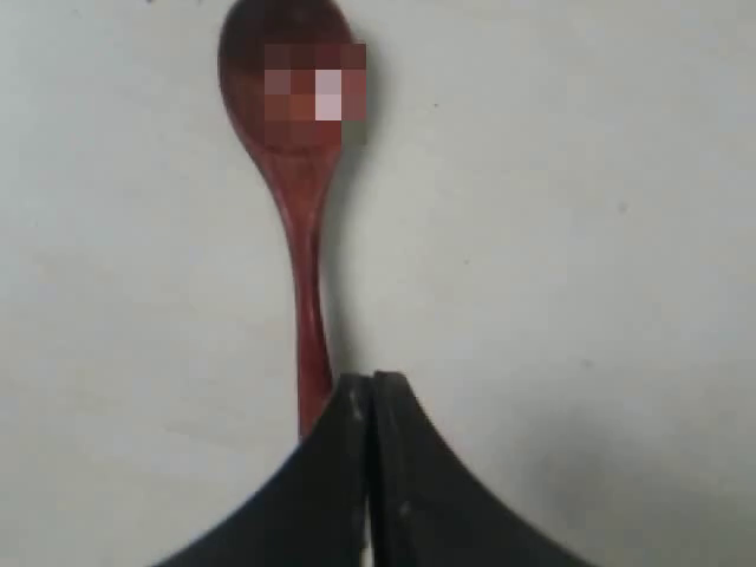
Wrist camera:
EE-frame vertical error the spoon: Up 7.0 cm
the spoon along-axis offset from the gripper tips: 7.5 cm
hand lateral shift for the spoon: Left 2.4 cm
